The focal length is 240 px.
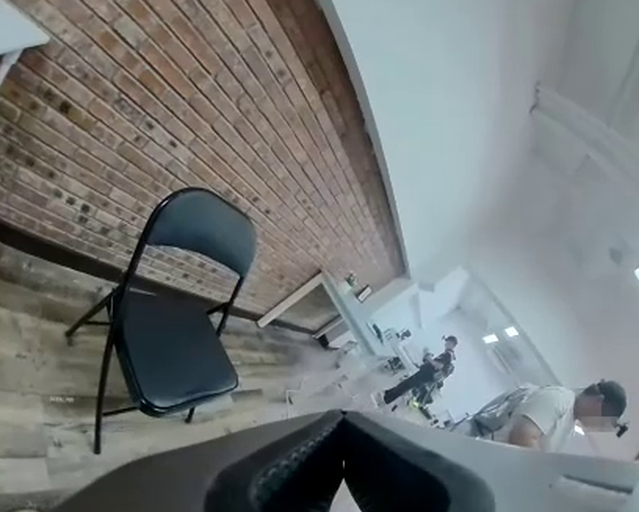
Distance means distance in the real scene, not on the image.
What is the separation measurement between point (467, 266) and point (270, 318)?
2.403 meters

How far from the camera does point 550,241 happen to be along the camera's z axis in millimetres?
2284

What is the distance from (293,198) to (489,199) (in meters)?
2.066

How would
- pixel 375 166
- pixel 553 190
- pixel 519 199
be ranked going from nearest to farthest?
pixel 375 166
pixel 553 190
pixel 519 199

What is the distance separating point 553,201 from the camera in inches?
75.90

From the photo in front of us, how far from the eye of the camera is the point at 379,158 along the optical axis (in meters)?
1.236

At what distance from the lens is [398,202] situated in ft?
4.878

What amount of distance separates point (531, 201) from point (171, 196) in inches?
133.87

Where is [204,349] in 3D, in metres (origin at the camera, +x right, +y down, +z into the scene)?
(-0.400, 0.307, 0.737)

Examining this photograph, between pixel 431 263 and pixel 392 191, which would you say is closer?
pixel 392 191

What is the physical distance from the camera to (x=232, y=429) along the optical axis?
3.241 ft

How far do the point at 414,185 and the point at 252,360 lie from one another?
1606mm

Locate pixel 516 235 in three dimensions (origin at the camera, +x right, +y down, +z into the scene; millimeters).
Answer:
(2510, -359, 2520)

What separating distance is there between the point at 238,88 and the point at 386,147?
0.695 meters

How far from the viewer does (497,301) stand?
94.29 inches

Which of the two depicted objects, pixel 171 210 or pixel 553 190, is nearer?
pixel 171 210

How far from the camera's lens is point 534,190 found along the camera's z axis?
2116 millimetres

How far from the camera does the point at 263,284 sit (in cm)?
167.5

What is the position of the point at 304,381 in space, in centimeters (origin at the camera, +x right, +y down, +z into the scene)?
(-15.1, 110.7, 192.7)

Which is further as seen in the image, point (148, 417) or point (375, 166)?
point (375, 166)

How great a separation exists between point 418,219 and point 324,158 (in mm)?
961

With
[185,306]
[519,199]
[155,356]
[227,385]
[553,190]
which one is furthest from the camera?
[519,199]

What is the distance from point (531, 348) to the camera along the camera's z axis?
6.656ft
